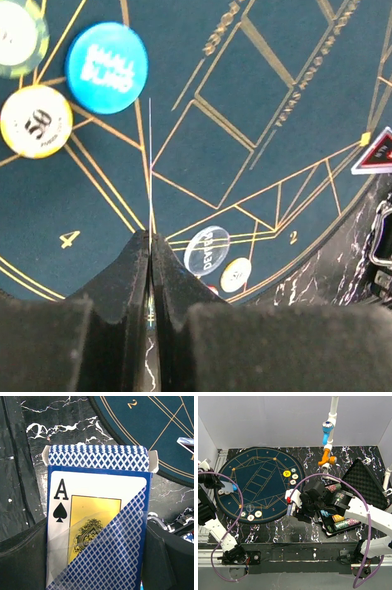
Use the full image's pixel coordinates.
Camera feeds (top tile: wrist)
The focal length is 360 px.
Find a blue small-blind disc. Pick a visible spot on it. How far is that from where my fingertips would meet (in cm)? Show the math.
Where the fingertips would meet: at (149, 239), depth ≈ 14.9 cm
Blue small-blind disc: at (106, 67), depth ≈ 20.5 cm
Ahead = object depth - fingertip depth = 20.5 - 14.9 = 5.6 cm
Right of the fingertips ≈ -2.5 cm
Down from the fingertips ≈ -9.2 cm
Total distance = sqrt(ahead^2 + right^2 + down^2) = sqrt(5.6^2 + (-2.5)^2 + (-9.2)^2) = 11.1 cm
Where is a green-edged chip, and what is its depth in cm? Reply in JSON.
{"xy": [5, 33], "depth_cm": 17.4}
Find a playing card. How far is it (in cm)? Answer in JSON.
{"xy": [150, 159], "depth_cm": 25.6}
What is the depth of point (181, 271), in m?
0.101
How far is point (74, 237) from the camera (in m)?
0.248
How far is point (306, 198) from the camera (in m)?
0.393
